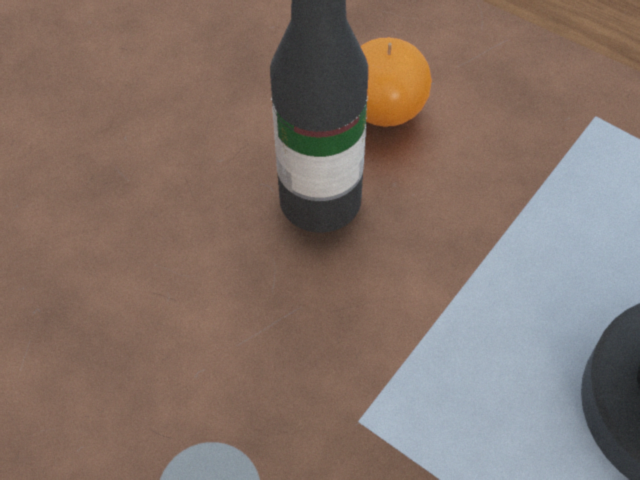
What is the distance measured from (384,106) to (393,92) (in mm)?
12

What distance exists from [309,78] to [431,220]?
0.177 meters

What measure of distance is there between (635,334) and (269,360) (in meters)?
0.233

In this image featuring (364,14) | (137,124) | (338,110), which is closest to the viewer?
(338,110)

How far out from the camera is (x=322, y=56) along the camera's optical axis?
0.540 metres

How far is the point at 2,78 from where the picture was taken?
0.757 meters

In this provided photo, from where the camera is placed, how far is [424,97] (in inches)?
27.48

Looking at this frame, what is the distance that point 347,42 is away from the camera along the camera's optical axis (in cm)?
54.5

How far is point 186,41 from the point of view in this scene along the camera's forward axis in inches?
30.58

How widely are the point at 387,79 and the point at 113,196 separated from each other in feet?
0.710

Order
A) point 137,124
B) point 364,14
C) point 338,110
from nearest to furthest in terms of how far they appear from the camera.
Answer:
1. point 338,110
2. point 137,124
3. point 364,14

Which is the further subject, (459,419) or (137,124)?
(137,124)

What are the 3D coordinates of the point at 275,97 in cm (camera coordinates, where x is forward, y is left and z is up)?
(57.8, 2.7, 8.7)

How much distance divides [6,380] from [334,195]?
24.7 cm

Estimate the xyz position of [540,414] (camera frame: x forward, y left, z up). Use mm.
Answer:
(604, -140, -111)

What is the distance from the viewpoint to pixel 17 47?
77.4 cm

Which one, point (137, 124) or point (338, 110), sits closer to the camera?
point (338, 110)

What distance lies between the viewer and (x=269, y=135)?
725 millimetres

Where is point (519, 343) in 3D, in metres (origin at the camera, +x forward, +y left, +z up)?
(0.631, -0.132, -0.069)

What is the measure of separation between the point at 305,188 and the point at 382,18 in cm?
22.4

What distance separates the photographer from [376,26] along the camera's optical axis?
0.784 m

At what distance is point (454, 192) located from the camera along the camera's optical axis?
0.696 meters
